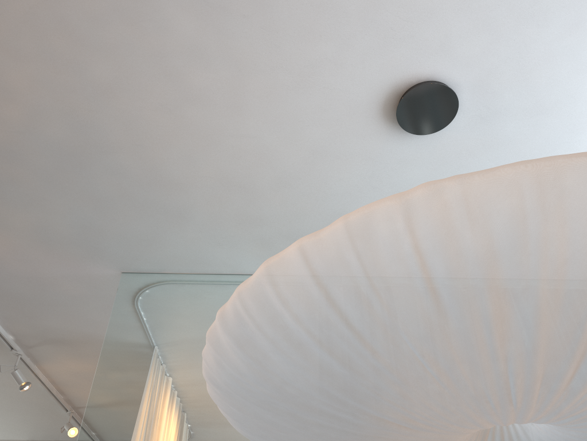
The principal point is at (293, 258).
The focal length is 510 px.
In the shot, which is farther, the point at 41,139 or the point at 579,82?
the point at 41,139

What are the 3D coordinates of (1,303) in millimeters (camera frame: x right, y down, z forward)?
(-1824, 279, 3166)

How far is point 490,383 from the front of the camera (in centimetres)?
89

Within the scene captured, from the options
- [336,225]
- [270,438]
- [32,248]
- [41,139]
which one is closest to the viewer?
[336,225]

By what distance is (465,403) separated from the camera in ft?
3.12

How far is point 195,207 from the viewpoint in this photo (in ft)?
8.11

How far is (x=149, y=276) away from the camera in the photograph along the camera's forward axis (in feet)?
9.45

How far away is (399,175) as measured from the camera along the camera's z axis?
7.54 feet

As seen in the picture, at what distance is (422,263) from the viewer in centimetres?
77

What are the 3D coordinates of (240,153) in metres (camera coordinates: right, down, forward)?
(-0.23, -0.46, 2.20)

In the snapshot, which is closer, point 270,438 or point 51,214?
point 270,438

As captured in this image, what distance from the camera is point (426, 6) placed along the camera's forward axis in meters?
1.70

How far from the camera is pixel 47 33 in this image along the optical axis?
5.85ft

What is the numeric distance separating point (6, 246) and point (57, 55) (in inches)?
50.9

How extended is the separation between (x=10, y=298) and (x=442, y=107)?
2.72 m

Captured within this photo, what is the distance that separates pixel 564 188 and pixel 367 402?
1.72 feet

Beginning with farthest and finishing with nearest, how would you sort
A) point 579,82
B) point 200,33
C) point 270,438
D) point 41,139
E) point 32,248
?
point 32,248 > point 41,139 > point 579,82 > point 200,33 > point 270,438

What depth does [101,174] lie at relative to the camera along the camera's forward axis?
231cm

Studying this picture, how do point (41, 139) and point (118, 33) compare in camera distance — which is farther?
point (41, 139)

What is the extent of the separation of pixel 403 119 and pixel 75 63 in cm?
126

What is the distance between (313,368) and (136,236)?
6.34ft

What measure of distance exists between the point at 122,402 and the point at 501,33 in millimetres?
2230

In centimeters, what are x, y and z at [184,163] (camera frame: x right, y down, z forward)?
(-48, -42, 225)
